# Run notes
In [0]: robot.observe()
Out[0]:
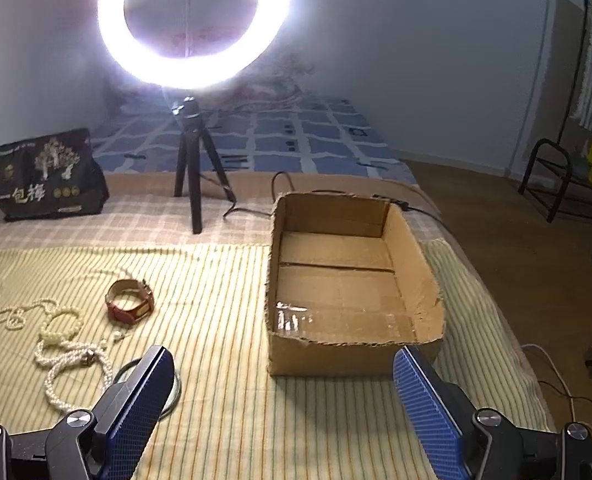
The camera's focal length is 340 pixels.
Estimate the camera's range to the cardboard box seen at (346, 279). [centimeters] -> About 42.3cm.
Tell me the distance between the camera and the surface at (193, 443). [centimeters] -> About 23.9cm.
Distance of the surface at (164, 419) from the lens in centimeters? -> Estimated at 25.4cm.
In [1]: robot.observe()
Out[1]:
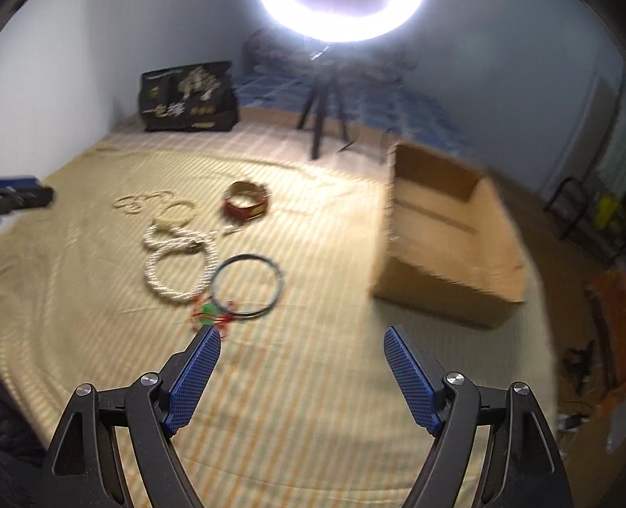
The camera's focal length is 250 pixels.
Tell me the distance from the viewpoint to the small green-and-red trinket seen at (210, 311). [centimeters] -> Looks like 21.4cm.
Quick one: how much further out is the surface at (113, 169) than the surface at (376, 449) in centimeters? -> The gap is 18.5cm.
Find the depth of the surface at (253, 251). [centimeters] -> Looks like 26.4cm.
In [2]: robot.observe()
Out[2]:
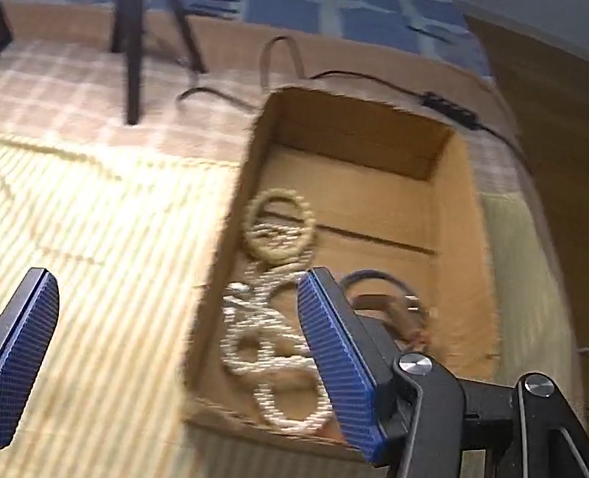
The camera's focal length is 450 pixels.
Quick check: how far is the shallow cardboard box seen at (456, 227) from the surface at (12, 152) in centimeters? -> roughly 37.4cm
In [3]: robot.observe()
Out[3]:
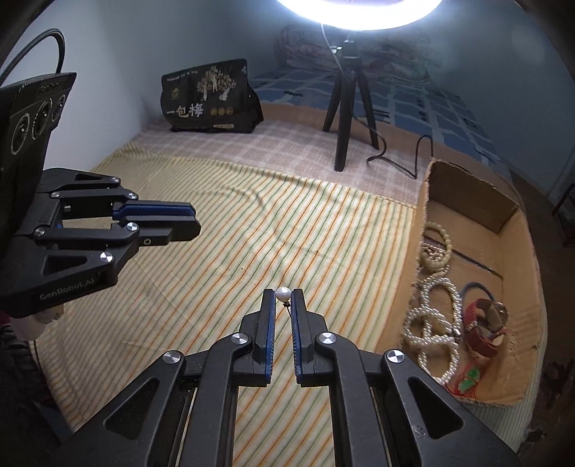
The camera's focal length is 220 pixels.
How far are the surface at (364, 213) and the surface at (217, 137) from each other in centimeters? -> Around 32.3cm, point to point.
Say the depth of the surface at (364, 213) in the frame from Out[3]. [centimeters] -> It's about 25.6cm away.
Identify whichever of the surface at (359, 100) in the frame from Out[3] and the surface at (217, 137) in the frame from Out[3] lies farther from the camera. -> I think the surface at (359, 100) in the frame from Out[3].
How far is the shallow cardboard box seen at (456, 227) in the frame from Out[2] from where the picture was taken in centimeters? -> Approximately 33.7cm.
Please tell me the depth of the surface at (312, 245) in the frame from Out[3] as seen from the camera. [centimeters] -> 23.5cm, roughly.
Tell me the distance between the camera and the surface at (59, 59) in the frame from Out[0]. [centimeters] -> Around 73.2cm.
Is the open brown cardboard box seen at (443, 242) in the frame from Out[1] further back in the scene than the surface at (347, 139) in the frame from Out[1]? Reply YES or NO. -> NO
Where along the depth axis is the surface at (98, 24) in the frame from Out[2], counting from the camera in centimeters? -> Close to 47.5cm.
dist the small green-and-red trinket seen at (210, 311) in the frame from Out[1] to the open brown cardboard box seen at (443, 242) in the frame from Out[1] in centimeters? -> Roughly 29.1cm.
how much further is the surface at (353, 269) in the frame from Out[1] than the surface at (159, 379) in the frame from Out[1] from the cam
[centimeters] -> It's 19.8cm farther away.
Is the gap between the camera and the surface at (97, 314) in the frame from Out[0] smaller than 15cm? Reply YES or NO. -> NO
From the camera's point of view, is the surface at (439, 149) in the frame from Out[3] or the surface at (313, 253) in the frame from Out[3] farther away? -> That's the surface at (439, 149) in the frame from Out[3].
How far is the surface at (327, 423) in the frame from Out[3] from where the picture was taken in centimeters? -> 13.2cm, roughly.
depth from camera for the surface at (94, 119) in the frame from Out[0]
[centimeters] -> It's about 103.5cm away.
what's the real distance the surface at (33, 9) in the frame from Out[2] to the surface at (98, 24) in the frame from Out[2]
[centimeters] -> Looks like 11.2cm.
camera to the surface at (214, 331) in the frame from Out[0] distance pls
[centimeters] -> Close to 34.2cm.
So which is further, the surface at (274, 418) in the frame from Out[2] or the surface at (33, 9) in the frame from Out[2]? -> The surface at (33, 9) in the frame from Out[2] is the farther one.
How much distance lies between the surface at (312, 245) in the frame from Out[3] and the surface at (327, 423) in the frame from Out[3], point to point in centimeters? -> It's about 17.8cm.
